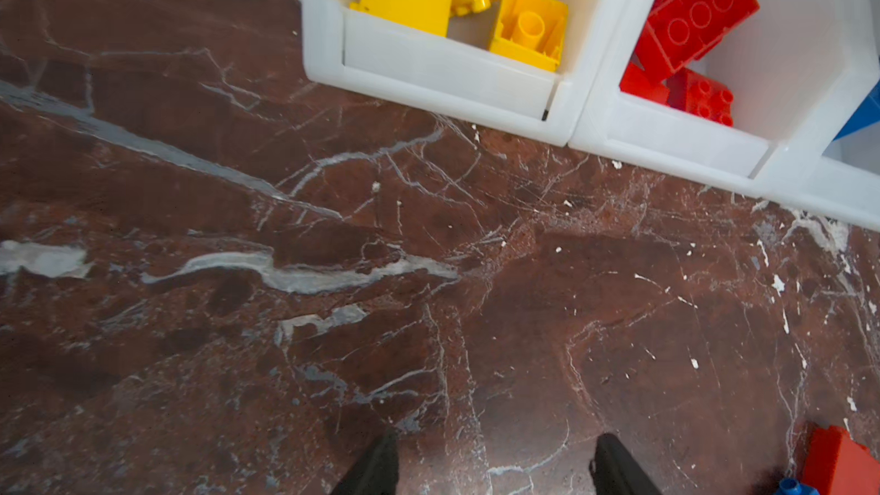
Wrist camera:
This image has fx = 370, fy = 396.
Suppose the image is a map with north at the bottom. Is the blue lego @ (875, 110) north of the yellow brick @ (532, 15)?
yes
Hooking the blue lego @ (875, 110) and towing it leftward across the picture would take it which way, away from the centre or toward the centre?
toward the centre
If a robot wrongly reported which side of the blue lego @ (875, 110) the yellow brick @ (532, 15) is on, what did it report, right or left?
right
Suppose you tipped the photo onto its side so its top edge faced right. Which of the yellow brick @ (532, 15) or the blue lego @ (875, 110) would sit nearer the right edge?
the yellow brick
